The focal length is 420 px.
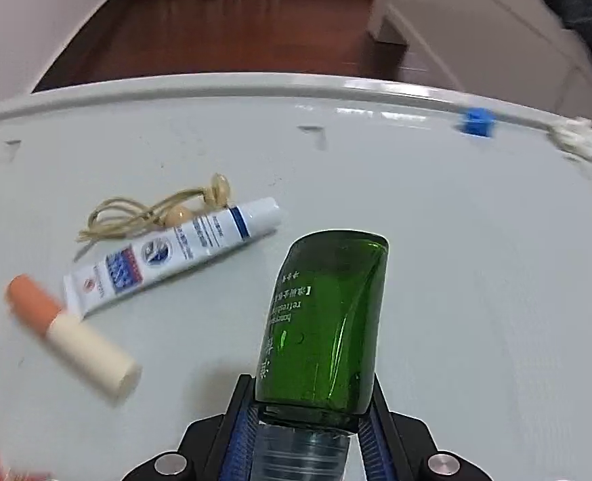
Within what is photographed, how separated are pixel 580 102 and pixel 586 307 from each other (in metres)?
0.393

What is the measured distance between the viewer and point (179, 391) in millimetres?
161

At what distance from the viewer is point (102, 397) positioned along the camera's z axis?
155mm

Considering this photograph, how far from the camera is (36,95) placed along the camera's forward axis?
293 mm

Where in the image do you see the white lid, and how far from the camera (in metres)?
(476, 288), 0.206 metres

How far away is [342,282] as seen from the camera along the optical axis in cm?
9.0

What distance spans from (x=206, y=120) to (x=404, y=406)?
0.222 metres

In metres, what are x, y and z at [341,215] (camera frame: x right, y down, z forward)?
(0.025, -0.014, 0.230)

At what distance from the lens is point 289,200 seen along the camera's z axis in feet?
0.771

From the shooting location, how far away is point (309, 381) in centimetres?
8.4

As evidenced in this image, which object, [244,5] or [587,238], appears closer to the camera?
[587,238]

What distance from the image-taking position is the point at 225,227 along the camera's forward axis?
0.667 feet

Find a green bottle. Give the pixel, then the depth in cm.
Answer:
(322, 322), 8.7 cm

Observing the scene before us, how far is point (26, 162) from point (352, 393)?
0.274m

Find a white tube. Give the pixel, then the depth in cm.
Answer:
[170, 257], 19.5 cm

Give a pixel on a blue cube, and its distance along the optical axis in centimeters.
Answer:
(476, 121), 28.9 centimeters

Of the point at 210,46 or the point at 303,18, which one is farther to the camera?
the point at 303,18

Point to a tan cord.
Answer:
(154, 213)

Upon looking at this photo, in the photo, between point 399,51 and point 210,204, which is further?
point 399,51

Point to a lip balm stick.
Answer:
(73,332)

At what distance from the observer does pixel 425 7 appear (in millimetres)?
893

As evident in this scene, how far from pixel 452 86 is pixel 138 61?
89.8cm

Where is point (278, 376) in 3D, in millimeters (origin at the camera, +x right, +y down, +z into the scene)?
(-4, 29, 86)
